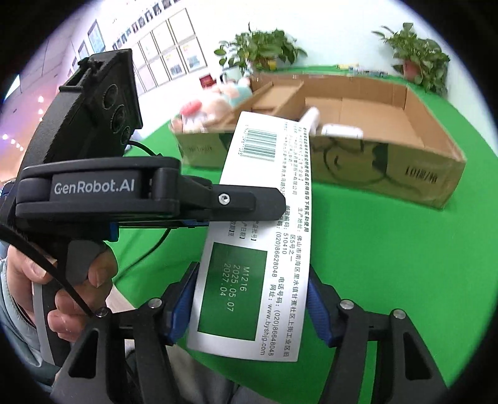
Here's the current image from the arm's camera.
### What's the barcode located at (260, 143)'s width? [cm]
2.6 centimeters

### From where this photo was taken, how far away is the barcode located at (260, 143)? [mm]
143 millimeters

